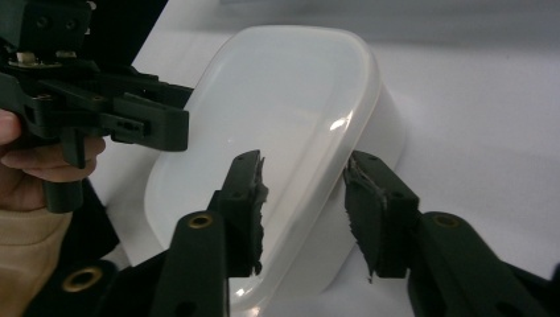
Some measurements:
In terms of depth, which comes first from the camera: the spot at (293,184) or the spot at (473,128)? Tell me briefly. Closer: the spot at (293,184)
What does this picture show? A white plastic container with rounded corners sits on a pale surface between the black jaws of a gripper, while a hand holds another black gripper device at the left.
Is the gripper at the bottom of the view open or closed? Open
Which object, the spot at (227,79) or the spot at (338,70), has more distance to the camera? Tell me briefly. It's the spot at (227,79).
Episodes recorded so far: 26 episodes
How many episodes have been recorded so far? So far, 26 episodes have been recorded.
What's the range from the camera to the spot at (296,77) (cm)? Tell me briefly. Maybe 12.4 cm.
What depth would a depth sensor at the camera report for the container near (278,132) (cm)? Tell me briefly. Maybe 12.1 cm.
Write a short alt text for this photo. Black gripper jaws on either side of the edge of a white plastic box on a light surface.
